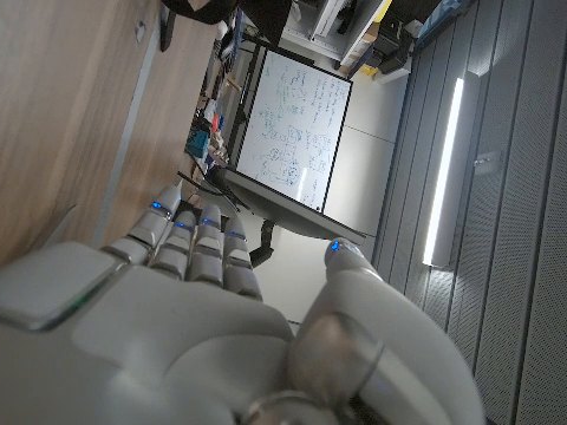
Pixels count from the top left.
How far away from the viewer does the spot at (427,93) sit? Reply in plain English. Answer: Roughly 242 centimeters.
Report the depth value at the spot at (183,129). Reply in plain English. Answer: The camera is 45 centimeters from the spot at (183,129).
Is the spot at (502,353) nearer than 70 centimeters to the camera or not? Answer: no
Give the depth of the spot at (306,111) relative to the camera. Reply in plain English. Answer: Approximately 218 centimeters.
Depth ordering question: the spot at (238,137) in front of the spot at (435,281) relative to the camera? Answer: no
Determine whether the spot at (304,136) is positioned at a distance of less than 130 centimeters from the camera. Answer: no
